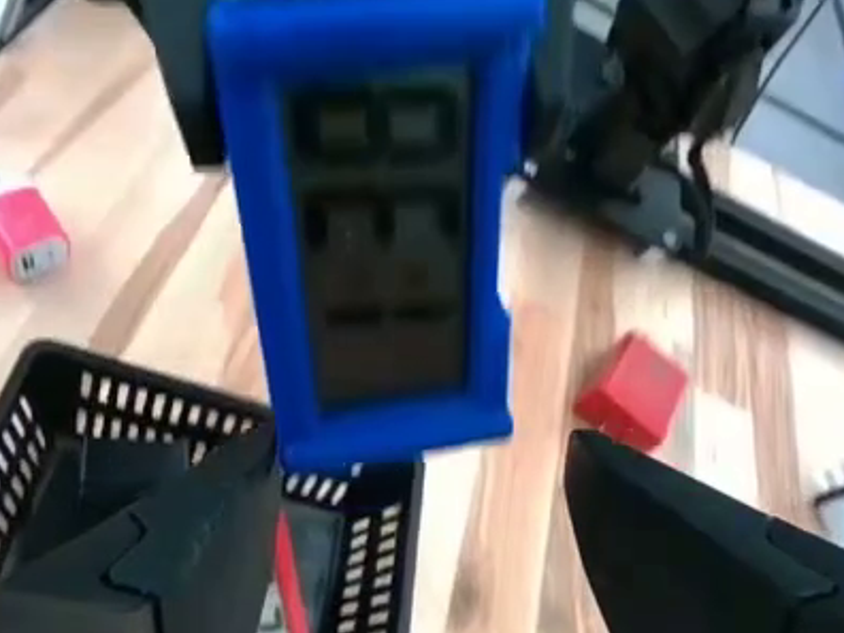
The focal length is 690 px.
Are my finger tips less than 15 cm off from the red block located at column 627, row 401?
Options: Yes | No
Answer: No
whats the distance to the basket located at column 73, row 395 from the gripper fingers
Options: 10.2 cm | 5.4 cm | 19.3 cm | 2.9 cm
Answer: 19.3 cm
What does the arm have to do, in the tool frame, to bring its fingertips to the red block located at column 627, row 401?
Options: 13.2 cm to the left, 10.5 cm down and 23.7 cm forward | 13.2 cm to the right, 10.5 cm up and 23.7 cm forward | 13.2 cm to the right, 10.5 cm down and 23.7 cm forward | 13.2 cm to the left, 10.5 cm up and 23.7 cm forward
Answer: 13.2 cm to the right, 10.5 cm down and 23.7 cm forward
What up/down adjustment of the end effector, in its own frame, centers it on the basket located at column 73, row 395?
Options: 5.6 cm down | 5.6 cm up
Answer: 5.6 cm down
